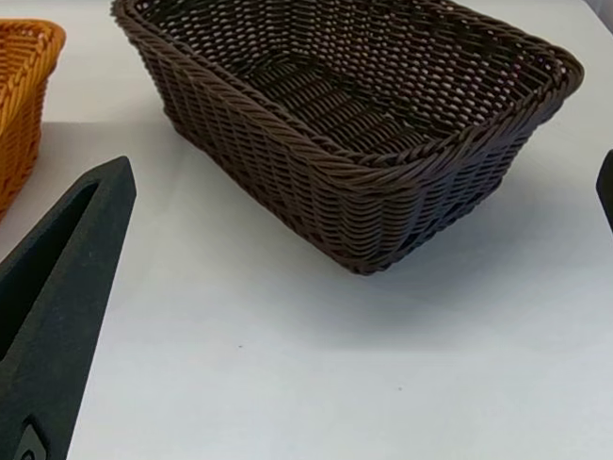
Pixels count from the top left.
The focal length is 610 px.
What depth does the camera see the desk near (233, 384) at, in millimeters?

Roughly 305 millimeters.

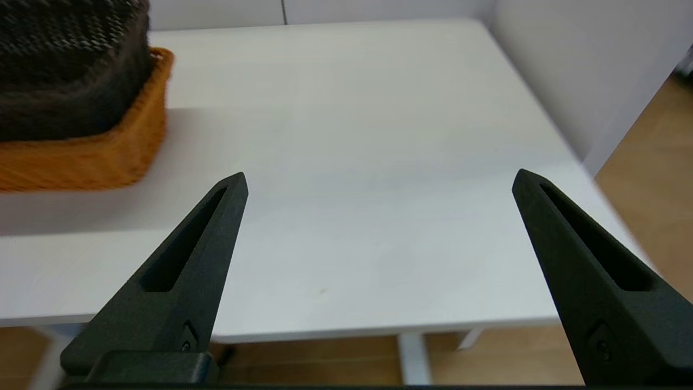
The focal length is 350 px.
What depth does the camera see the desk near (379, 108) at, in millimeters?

Roughly 479 millimeters.

